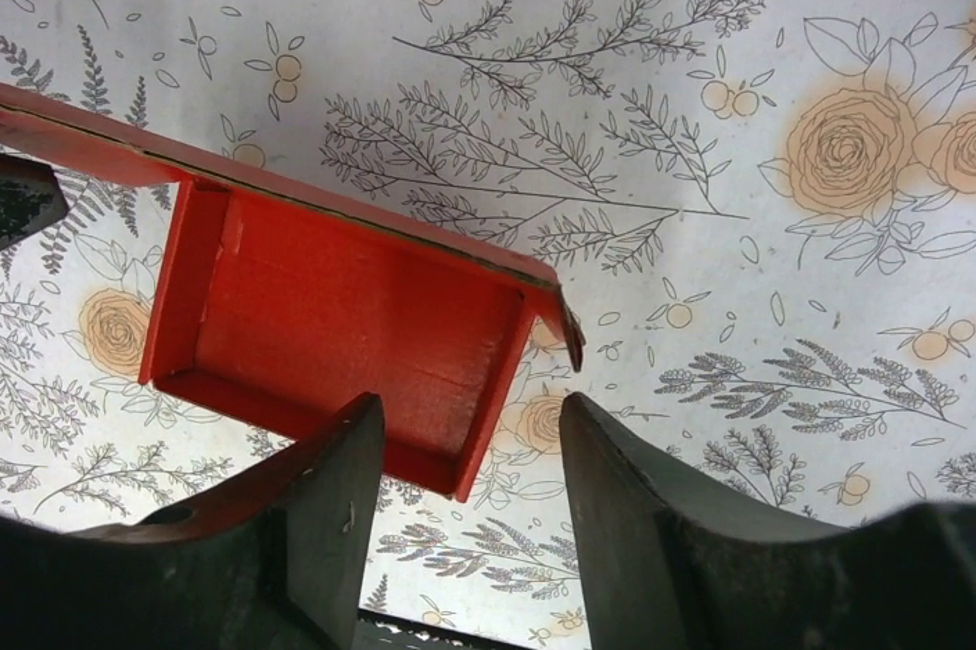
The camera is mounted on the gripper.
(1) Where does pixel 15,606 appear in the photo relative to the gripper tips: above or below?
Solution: below
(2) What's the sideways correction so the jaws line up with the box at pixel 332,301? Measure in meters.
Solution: 0.054 to the left
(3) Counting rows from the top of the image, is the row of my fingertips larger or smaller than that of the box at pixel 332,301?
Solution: larger
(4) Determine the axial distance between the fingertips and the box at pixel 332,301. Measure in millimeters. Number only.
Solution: 75
